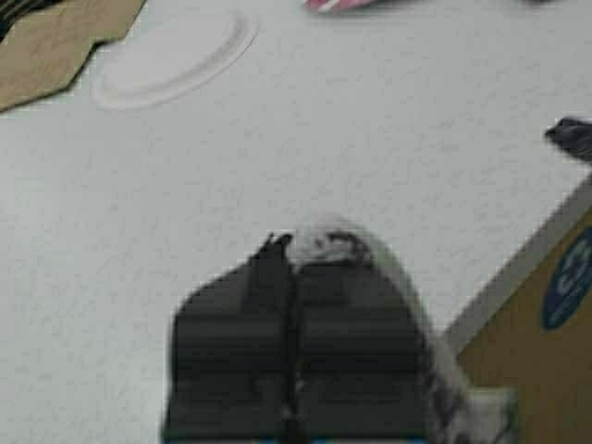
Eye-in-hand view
Input: Locate the white paper plate and estimate the distance from the camera (centimeters). Return JSON.
Output: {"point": [171, 60], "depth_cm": 69.3}
Input: The spot at pixel (75, 172) — depth, in centimeters? Return JSON.
Output: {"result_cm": 58.1}
Input: What is the distance between the spot at pixel (202, 191) and the spot at pixel (24, 223), measured point to point, in centimeters? Return JSON.
Output: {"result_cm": 18.2}
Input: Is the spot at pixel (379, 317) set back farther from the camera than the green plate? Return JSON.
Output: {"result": null}
